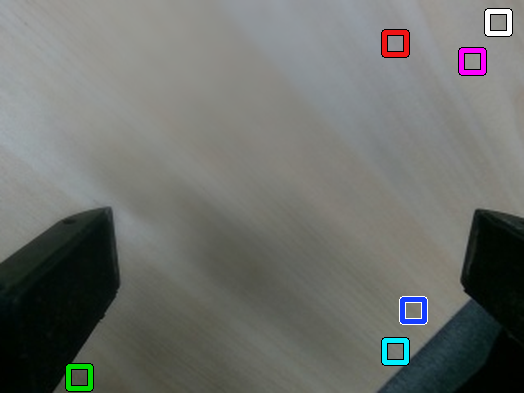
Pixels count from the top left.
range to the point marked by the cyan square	17 centimetres.
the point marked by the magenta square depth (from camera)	14 centimetres.
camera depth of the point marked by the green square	14 centimetres.
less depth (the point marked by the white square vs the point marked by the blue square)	The point marked by the white square.
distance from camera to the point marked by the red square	13 centimetres.
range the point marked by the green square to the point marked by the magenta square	20 centimetres.
